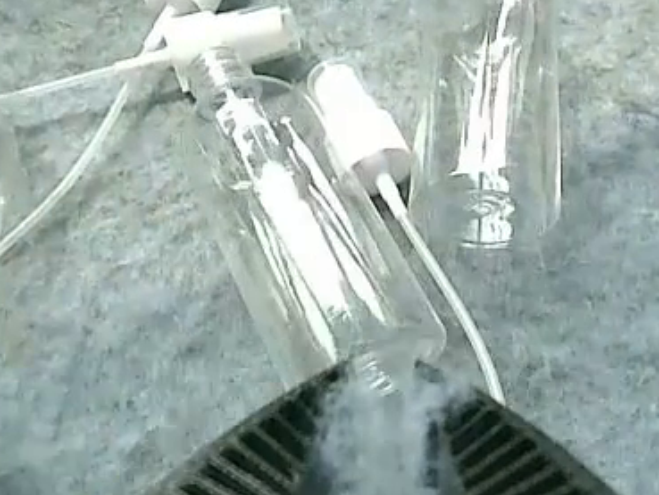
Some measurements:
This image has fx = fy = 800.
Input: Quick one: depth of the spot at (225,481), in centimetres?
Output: 10.6
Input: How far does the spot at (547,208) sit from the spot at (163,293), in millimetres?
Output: 114
